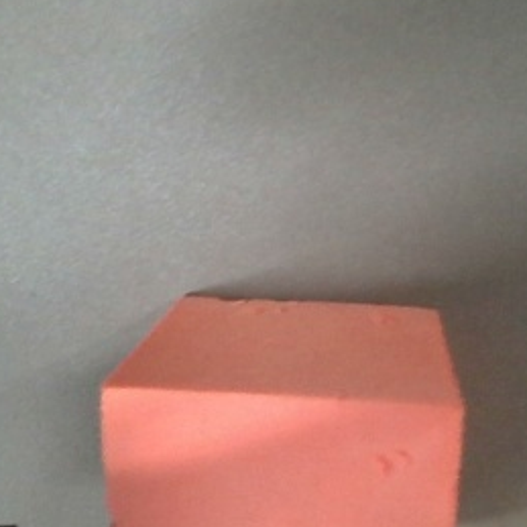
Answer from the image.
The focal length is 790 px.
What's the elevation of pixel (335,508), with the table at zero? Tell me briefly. Measured up from the table, pixel (335,508) is at 60mm.
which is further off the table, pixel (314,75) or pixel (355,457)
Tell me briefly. The one that's higher is pixel (355,457).
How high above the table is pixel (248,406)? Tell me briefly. Relative to the table, the height of pixel (248,406) is 60mm.
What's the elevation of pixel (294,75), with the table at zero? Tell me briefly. Measured up from the table, pixel (294,75) is at 0mm.
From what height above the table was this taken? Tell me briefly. The lens's height over the table is 183mm.
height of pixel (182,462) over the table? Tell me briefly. Relative to the table, the height of pixel (182,462) is 60mm.
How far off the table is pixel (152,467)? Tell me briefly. Measured up from the table, pixel (152,467) is at 60mm.
